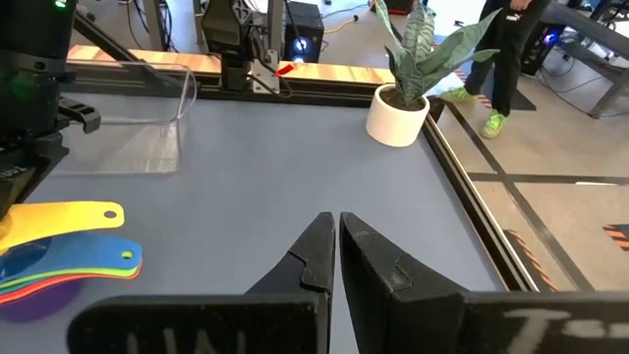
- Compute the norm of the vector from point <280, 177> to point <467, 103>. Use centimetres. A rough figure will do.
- 252 cm.
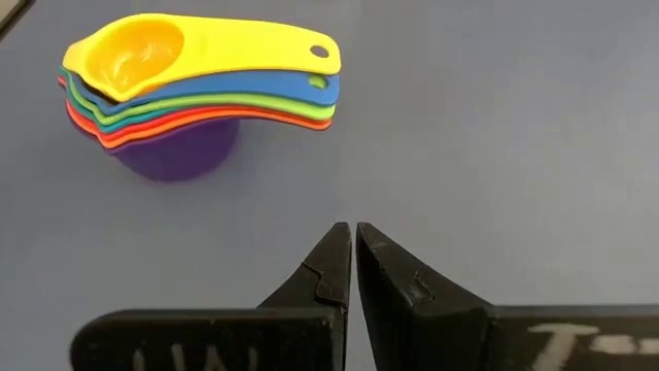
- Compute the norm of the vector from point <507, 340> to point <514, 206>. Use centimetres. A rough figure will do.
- 18 cm.
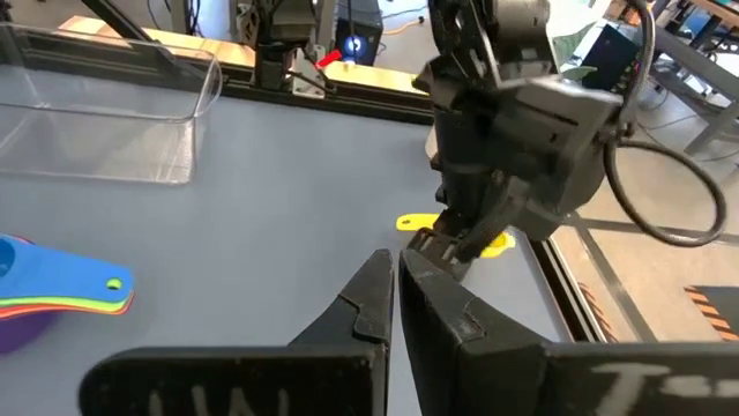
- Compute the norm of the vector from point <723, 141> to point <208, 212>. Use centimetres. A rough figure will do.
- 425 cm.
